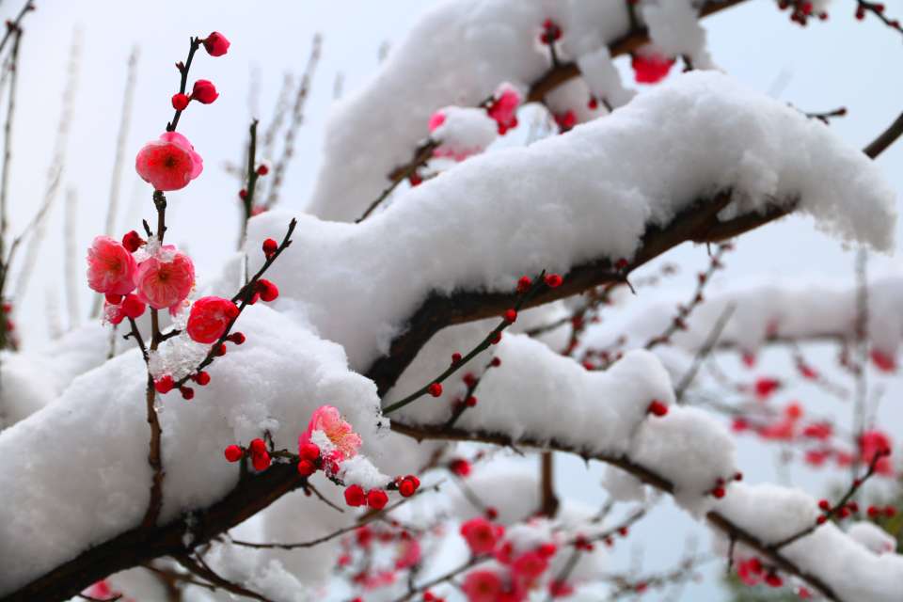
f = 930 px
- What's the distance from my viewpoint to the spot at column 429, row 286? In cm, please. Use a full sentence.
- Looking through the camera, the spot at column 429, row 286 is about 43.6cm away.
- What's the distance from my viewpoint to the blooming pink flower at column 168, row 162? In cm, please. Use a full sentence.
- Looking through the camera, the blooming pink flower at column 168, row 162 is about 33.0cm away.
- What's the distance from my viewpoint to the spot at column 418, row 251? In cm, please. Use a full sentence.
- Looking through the camera, the spot at column 418, row 251 is about 43.7cm away.
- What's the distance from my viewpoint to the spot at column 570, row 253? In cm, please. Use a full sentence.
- Looking through the camera, the spot at column 570, row 253 is about 45.1cm away.
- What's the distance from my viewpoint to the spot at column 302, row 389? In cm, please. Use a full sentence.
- Looking through the camera, the spot at column 302, row 389 is about 38.8cm away.
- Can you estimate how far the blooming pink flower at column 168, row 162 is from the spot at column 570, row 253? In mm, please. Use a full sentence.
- Taking depth into account, the spot at column 570, row 253 and the blooming pink flower at column 168, row 162 are 201mm apart.
